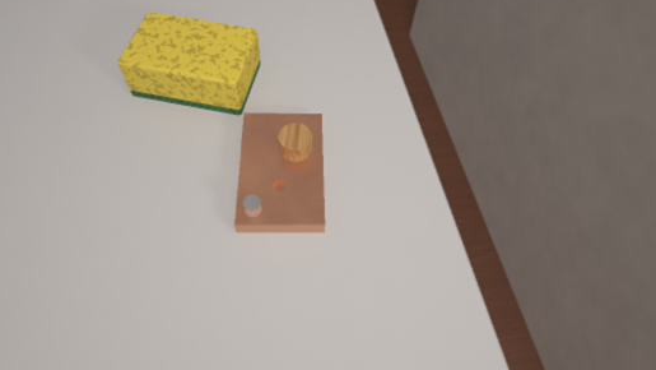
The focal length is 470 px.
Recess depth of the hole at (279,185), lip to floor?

~0.6 centimeters

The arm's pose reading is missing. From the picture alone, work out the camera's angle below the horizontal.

~60 deg

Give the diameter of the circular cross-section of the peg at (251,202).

~1.1 centimeters

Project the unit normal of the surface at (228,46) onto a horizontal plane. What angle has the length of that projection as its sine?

~0 deg

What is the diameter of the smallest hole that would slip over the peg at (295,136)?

~2.3 centimeters

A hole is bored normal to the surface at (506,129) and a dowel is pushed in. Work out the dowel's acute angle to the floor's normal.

~90 deg

